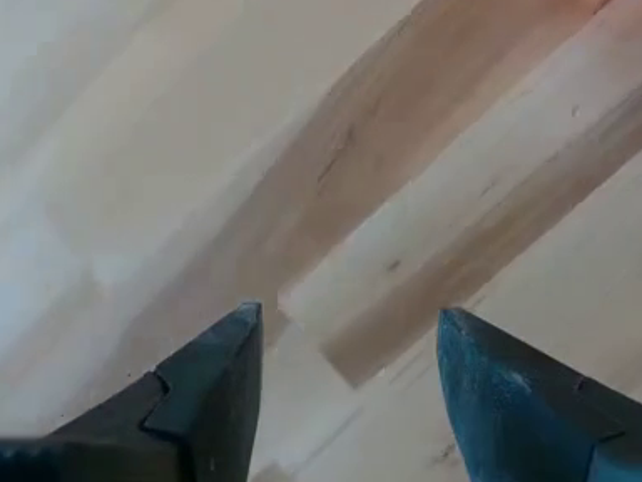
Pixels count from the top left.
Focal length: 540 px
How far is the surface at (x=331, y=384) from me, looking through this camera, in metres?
roughly 0.199 metres
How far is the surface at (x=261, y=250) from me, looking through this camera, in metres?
roughly 0.200 metres
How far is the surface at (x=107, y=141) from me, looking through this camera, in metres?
roughly 0.206 metres
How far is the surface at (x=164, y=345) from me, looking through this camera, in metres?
roughly 0.207 metres
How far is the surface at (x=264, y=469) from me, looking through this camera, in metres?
roughly 0.203 metres
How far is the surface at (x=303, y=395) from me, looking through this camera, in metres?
roughly 0.200 metres
